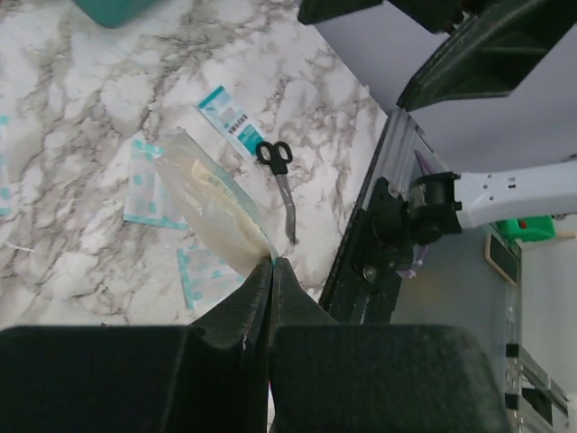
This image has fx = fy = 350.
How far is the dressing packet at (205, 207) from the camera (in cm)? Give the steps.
Real span ≈ 2.5 cm
Opposite edges: (187, 222), (236, 183)
Span in the image = √((236 − 187)² + (222 − 183)²) = 63 px
Depth = focal length × real span ÷ span in the image = 350 × 2.5 ÷ 63 = 13.9 cm
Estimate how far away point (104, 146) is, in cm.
35.0
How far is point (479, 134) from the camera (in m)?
0.738
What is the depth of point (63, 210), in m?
0.313
